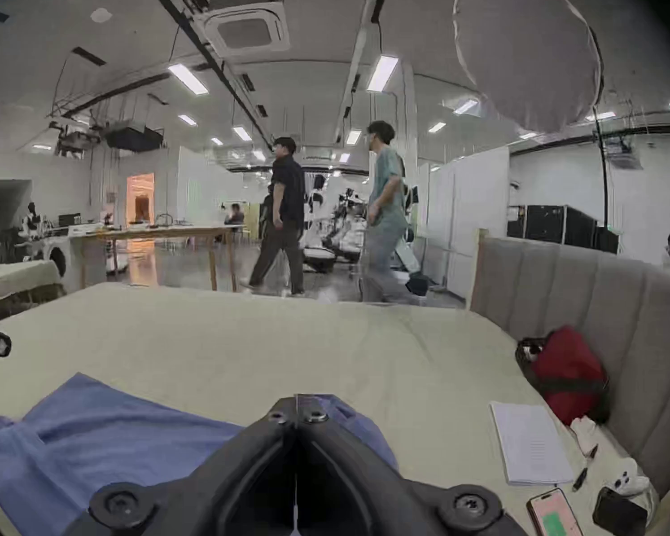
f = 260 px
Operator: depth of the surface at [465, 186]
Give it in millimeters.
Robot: 2891
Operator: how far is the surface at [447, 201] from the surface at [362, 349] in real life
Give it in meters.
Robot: 3.252
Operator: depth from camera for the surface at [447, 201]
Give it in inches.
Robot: 130.5
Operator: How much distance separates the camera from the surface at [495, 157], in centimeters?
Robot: 229.7
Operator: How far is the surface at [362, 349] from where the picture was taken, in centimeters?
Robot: 66.9
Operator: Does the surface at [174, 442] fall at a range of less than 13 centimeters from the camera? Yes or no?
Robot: No.
